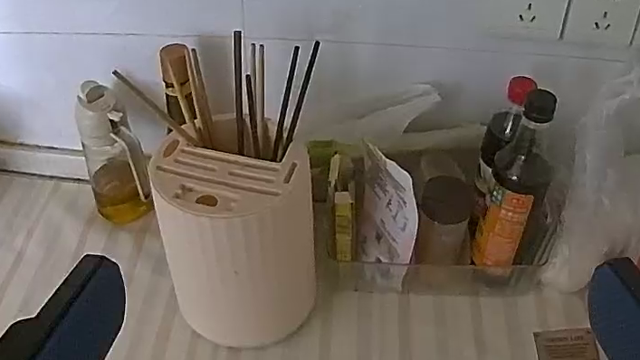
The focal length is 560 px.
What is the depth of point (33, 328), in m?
0.081
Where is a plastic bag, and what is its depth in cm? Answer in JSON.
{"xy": [638, 194], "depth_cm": 53.0}
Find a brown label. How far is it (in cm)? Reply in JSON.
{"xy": [568, 345], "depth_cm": 55.4}
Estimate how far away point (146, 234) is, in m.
0.661
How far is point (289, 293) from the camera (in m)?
0.520
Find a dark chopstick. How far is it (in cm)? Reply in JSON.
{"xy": [316, 43], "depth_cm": 60.8}
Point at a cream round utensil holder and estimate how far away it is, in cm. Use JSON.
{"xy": [235, 219], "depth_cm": 43.5}
